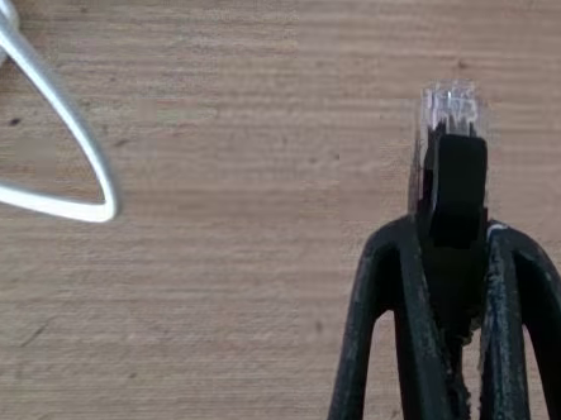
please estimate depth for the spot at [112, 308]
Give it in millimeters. approximately 158 millimeters
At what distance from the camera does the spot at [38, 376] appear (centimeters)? approximately 15 centimeters
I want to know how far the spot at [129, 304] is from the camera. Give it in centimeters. approximately 16 centimeters
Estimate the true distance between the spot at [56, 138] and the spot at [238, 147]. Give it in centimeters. approximately 4 centimeters
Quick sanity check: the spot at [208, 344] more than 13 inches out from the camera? no
